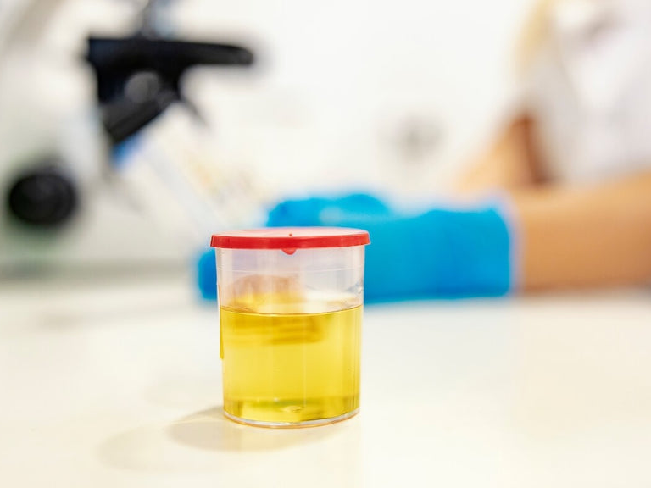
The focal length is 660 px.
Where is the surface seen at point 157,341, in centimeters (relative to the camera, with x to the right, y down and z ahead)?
(-13, 7, 51)

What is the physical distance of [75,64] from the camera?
868 mm

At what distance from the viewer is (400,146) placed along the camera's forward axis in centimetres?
123

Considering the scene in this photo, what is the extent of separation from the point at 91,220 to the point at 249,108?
0.33m

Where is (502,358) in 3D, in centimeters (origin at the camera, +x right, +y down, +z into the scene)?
(12, 8, 43)

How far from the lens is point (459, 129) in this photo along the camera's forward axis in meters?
1.28

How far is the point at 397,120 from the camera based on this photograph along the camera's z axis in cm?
123

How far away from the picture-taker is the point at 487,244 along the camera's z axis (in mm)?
647

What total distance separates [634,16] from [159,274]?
0.69m

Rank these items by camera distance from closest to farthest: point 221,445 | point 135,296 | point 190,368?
point 221,445
point 190,368
point 135,296

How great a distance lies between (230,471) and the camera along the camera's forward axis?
0.85 feet

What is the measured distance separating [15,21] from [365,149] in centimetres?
62

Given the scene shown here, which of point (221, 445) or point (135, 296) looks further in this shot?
point (135, 296)

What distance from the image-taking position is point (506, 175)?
1106 mm

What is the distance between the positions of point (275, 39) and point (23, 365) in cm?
83

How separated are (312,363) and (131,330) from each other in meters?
0.29

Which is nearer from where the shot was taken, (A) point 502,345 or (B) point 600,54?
(A) point 502,345

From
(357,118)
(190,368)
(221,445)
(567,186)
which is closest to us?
(221,445)

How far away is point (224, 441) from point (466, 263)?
408 mm

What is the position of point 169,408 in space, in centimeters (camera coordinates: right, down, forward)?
(-8, 8, 34)

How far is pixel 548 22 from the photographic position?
1012 mm

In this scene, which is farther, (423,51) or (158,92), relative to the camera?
(423,51)

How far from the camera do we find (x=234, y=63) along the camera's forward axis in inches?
32.9
